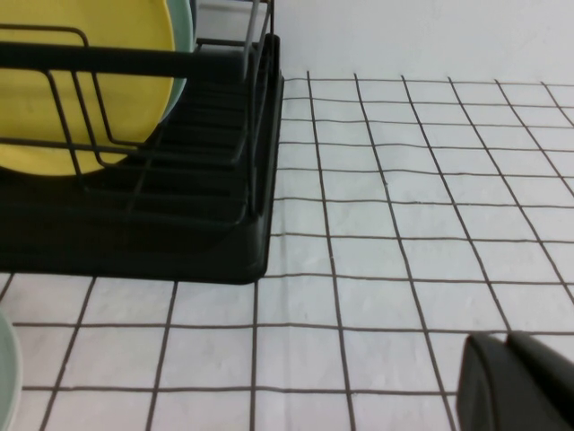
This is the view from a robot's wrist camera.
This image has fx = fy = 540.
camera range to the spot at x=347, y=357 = 319 mm.
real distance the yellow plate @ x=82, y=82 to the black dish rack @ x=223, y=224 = 145 mm.
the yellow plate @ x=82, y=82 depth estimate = 373 mm.
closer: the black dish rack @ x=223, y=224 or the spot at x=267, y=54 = The black dish rack @ x=223, y=224.
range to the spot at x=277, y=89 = 526 mm.
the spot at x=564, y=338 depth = 342 mm.
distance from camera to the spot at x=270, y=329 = 329 mm.
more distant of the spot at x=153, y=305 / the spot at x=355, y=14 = The spot at x=355, y=14.
